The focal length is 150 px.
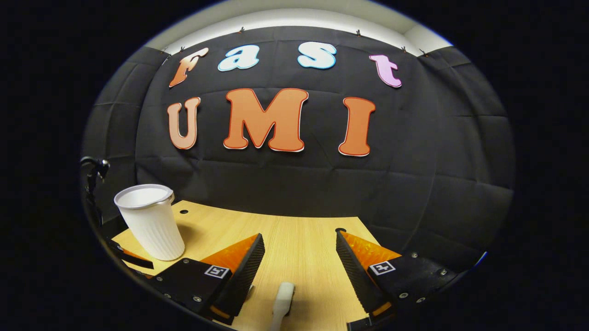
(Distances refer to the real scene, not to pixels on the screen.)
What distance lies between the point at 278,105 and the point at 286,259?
64.1cm

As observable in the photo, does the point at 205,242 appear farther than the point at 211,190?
No

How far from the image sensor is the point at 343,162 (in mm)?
630

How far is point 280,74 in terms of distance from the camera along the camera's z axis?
51.6 cm

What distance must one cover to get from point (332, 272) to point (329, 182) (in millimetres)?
433

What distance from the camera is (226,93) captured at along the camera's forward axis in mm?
505

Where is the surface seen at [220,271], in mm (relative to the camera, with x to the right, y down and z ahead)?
(-48, 75, 63)

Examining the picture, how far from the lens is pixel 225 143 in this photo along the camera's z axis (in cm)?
55.8

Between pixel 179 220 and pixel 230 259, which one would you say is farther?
pixel 179 220

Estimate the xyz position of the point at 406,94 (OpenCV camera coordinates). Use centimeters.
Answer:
(66.9, -51.2, 58.2)

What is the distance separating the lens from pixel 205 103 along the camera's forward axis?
0.502 metres

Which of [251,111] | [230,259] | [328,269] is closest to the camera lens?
[230,259]

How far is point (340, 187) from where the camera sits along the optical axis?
2.173ft

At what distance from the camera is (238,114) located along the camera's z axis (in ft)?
1.732

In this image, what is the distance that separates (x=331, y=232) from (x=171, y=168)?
2.873 ft

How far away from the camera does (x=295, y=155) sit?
60.3cm

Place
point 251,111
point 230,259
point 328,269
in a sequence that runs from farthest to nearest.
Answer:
1. point 251,111
2. point 328,269
3. point 230,259

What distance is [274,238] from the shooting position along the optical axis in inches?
19.92

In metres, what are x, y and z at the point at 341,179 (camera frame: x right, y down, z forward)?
(0.213, 0.054, 0.651)

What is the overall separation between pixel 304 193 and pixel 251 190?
24.0 cm

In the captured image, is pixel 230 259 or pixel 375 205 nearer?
pixel 230 259

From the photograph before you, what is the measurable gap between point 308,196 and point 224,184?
1.305 feet

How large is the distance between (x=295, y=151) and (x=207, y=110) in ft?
1.469
